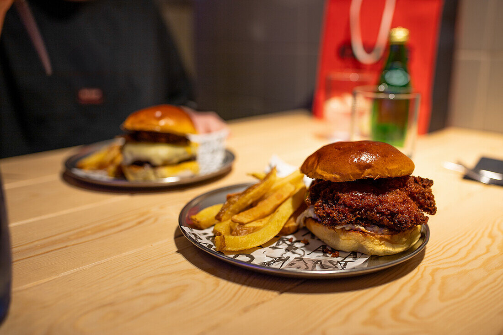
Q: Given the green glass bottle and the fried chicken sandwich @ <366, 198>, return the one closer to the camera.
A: fried chicken sandwich
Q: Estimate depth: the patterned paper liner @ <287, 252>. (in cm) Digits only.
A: 54.4
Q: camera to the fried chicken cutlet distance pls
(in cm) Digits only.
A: 53.0
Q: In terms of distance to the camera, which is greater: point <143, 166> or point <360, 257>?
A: point <143, 166>
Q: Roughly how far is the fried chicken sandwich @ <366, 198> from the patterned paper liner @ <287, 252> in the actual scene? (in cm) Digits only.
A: 8.8
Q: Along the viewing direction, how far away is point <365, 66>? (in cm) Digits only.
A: 116.0
